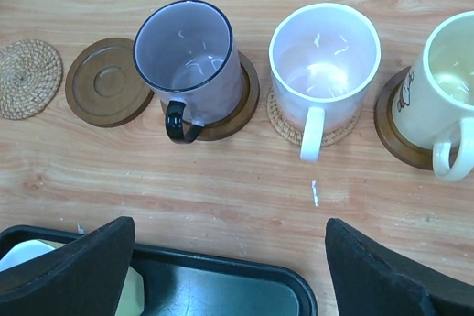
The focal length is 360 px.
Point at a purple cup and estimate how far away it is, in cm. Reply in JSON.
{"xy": [187, 59], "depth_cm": 37.6}
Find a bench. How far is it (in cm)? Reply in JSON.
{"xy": [229, 174], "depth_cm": 37.3}
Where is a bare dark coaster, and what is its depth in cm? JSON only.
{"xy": [110, 83], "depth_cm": 41.1}
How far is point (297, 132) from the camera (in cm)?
36.5
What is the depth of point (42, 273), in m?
0.087
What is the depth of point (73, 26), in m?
0.446
